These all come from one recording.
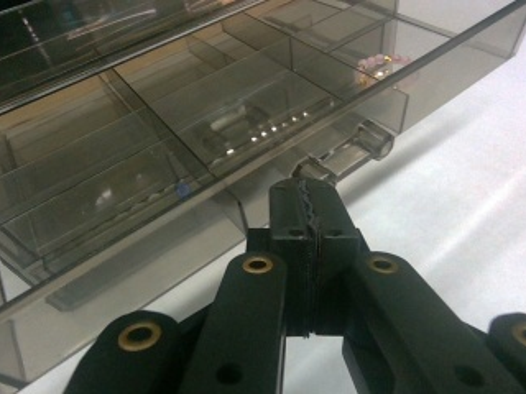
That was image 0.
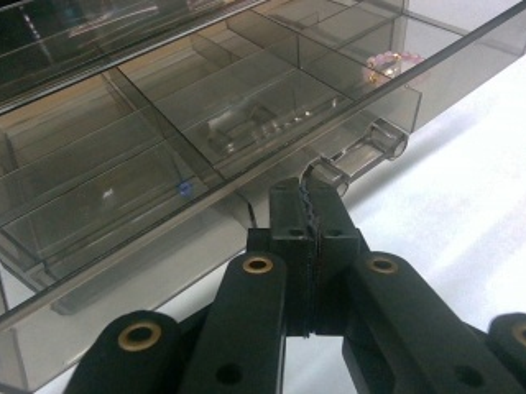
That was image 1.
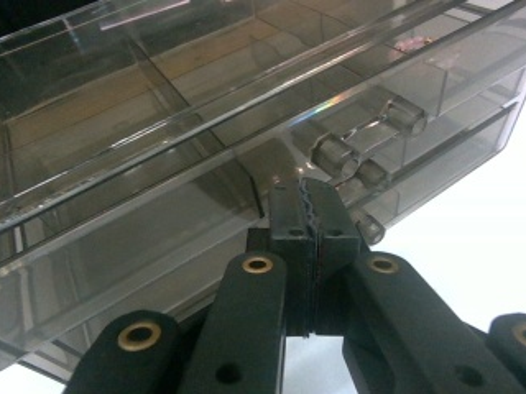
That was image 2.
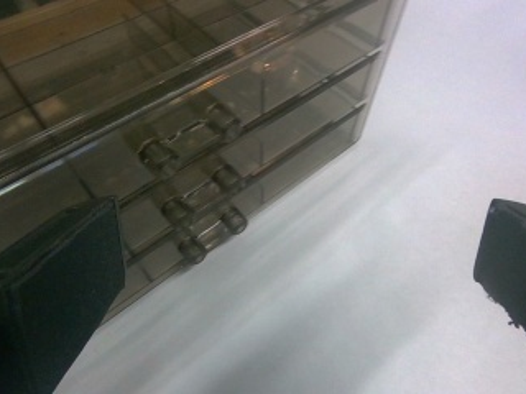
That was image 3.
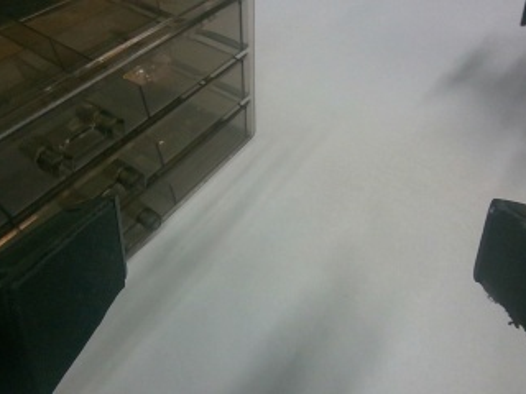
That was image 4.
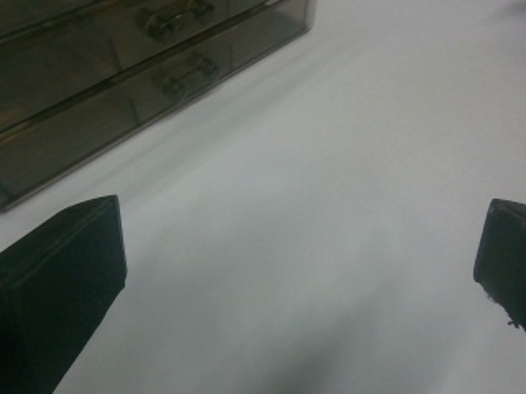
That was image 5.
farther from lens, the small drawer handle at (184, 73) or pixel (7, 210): small drawer handle at (184, 73)
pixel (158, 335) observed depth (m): 0.14
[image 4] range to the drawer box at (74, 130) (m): 0.14
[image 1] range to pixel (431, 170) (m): 0.21
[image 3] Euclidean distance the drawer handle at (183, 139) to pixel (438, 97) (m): 0.21
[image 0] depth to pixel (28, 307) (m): 0.08
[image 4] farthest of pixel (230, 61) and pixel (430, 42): pixel (430, 42)
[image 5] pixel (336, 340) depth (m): 0.15
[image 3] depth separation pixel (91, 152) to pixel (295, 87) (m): 0.05
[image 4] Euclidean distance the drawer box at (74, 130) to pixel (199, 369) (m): 0.12
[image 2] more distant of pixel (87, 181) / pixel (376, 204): pixel (376, 204)
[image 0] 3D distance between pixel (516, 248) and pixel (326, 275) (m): 0.15
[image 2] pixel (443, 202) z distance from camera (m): 0.19
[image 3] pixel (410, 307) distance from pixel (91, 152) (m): 0.16
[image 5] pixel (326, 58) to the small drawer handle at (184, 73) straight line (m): 0.10
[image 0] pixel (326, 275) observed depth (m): 0.08
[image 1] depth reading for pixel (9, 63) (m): 0.21
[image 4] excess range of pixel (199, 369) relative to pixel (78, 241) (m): 0.10
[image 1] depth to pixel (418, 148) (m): 0.22
